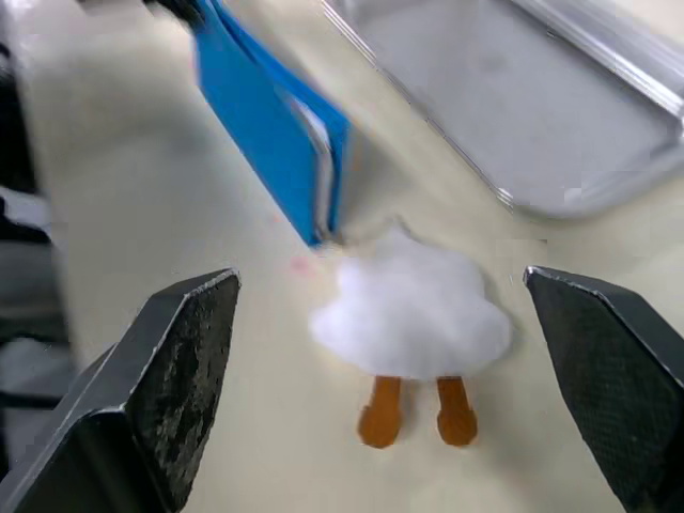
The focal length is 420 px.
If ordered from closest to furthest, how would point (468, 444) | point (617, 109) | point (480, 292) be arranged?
point (468, 444), point (480, 292), point (617, 109)

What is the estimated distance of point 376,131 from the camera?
1.027ft

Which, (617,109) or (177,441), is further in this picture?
(617,109)

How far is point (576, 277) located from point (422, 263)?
163 millimetres

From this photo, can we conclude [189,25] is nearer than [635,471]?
No

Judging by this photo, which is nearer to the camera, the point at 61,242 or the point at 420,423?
the point at 420,423

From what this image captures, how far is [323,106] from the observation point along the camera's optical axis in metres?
0.206

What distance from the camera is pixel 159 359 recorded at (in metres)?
0.061

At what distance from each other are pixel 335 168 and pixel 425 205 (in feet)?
0.275

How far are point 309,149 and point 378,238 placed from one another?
76 millimetres

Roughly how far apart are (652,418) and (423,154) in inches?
10.20

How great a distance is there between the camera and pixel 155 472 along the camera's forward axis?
0.059 m

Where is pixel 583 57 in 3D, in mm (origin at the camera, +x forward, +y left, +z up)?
(363, -211, 173)

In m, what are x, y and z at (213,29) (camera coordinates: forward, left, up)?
(0.256, 0.079, 0.139)

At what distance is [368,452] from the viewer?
0.190 meters

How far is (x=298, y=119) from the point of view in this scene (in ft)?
0.701

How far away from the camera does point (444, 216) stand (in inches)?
10.64

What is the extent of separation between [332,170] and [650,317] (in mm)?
169

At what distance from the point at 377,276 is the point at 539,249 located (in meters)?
0.100

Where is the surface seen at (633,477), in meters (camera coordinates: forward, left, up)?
(0.066, -0.046, -0.035)

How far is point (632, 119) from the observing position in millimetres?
321

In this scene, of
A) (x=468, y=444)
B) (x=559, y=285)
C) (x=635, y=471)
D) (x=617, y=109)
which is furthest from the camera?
(x=617, y=109)

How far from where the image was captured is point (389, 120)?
320 millimetres
